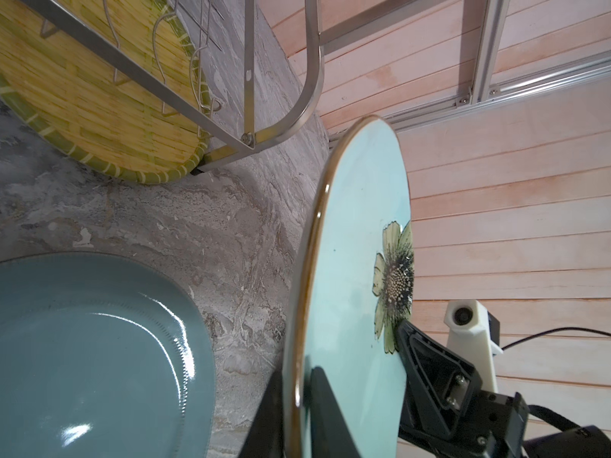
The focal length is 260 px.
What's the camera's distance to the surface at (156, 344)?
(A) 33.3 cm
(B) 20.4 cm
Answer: B
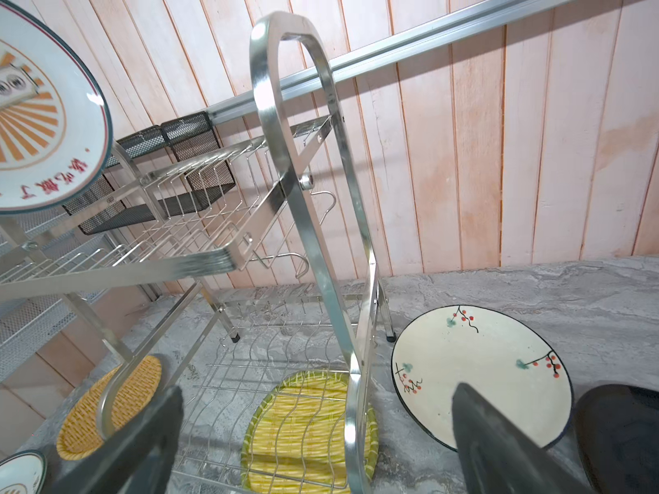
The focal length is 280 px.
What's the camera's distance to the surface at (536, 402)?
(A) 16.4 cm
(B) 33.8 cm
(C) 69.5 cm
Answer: B
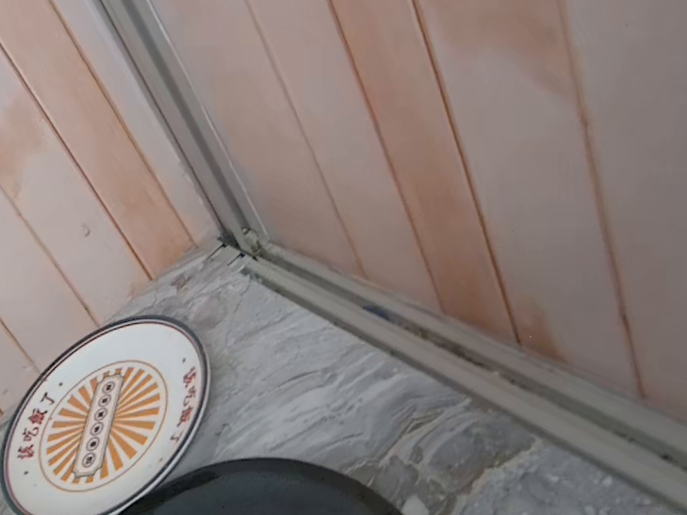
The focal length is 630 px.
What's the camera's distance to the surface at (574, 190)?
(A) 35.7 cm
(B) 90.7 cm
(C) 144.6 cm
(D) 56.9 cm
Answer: A
